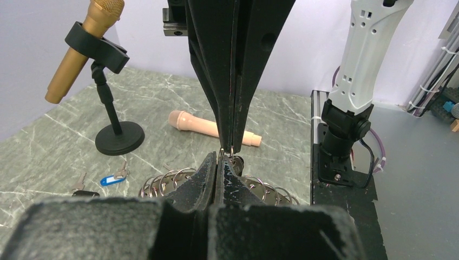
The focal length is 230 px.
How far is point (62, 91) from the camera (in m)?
0.432
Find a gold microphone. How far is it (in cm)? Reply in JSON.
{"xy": [67, 75], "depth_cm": 42.1}
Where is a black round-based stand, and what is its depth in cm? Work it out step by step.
Position in the image: (113, 144)
Endpoints: (96, 145), (143, 132)
Size in pixels = sqrt((143 - 96)^2 + (145 - 132)^2) = 49 px
Real size: about 10.8 cm
Depth = focal length * real size / size in pixels = 230 * 10.8 / 49 = 50.7 cm
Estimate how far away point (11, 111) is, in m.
0.558
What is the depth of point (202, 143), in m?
0.565
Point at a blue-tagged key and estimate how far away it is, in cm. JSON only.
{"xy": [109, 181], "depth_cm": 46.6}
